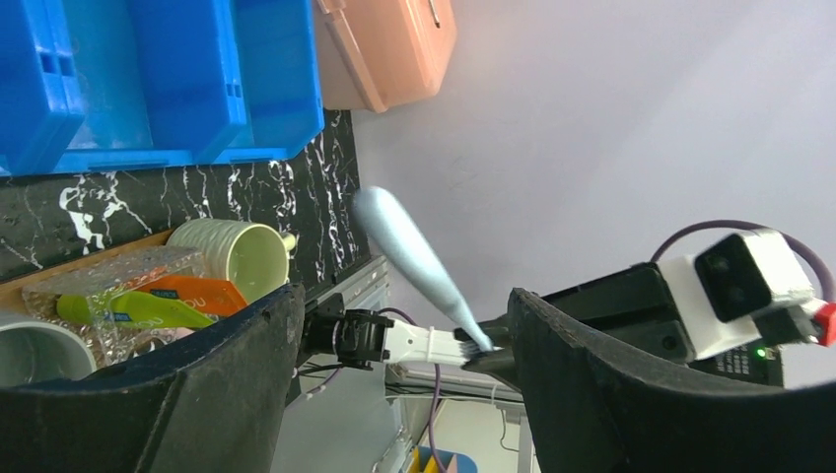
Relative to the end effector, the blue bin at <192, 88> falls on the left.
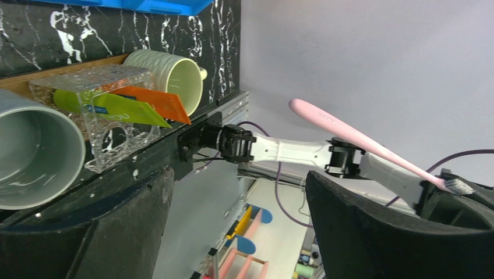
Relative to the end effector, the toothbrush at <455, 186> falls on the right.
